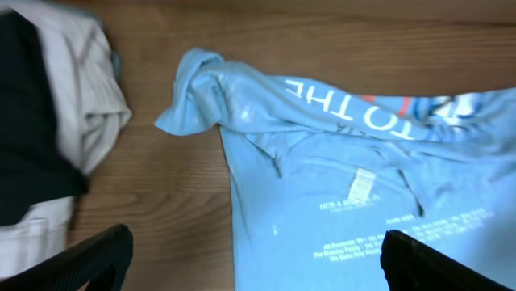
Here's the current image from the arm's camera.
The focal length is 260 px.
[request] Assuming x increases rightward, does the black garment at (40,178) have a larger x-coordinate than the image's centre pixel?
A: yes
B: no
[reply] B: no
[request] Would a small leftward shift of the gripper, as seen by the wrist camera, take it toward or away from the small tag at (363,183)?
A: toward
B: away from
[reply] B: away from
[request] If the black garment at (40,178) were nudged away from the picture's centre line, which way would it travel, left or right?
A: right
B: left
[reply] B: left
